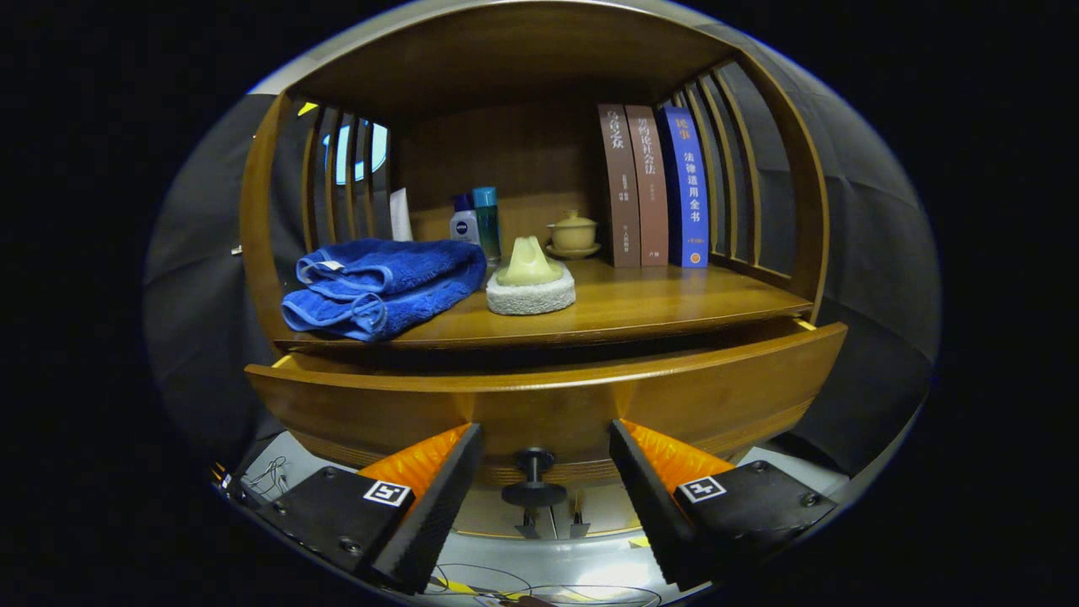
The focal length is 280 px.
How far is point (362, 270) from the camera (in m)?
0.20
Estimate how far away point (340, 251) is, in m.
0.24
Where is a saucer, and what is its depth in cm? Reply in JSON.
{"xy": [578, 254], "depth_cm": 39.5}
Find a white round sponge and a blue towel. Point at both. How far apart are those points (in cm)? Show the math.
White round sponge: pixel (544, 298), depth ≈ 19.9 cm
Blue towel: pixel (383, 283), depth ≈ 18.8 cm
Difference across the image ≈ 12.7 cm
Depth difference = 19.9 − 18.8 = 1.1 cm
Distance = √(difference across the image² + depth difference²) = √(12.7² + 1.1²) = 12.7 cm
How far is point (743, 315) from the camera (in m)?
0.17
